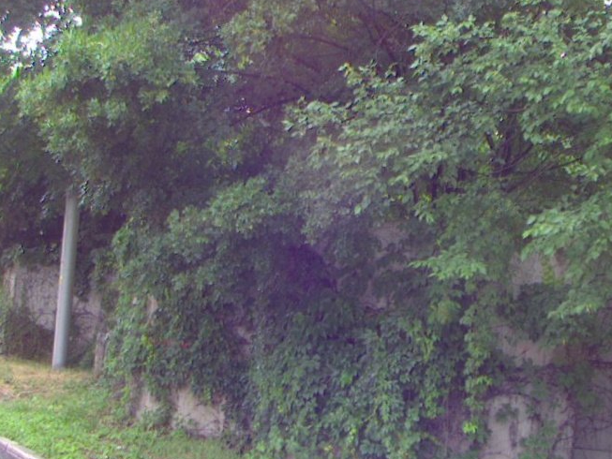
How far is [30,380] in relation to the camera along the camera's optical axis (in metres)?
19.0

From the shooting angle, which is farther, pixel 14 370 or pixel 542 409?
pixel 14 370

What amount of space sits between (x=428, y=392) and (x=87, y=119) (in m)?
4.38

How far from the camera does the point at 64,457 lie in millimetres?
11272

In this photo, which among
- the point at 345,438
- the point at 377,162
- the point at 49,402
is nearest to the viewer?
the point at 377,162

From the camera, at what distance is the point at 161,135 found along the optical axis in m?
9.43

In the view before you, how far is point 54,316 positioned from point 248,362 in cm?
1326

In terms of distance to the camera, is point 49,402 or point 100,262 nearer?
point 49,402

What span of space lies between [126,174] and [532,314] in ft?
16.1

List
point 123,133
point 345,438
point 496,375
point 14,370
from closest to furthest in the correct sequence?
point 496,375
point 345,438
point 123,133
point 14,370

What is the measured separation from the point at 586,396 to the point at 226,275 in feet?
12.4

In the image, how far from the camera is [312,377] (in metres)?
9.88

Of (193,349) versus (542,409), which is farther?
(193,349)

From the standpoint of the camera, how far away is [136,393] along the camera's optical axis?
14.3m

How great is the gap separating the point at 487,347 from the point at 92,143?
4993mm

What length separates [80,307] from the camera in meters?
24.9

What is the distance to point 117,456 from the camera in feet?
37.0

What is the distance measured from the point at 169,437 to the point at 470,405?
478 cm

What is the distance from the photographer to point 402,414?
8834 millimetres

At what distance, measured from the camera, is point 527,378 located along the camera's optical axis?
30.3ft

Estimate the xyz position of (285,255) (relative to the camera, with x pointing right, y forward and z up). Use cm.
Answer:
(-25, 1109, -31)

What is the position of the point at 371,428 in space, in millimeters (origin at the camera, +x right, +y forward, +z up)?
(658, 9042, -1904)

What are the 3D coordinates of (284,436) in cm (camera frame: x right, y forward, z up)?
(-25, 1030, -226)
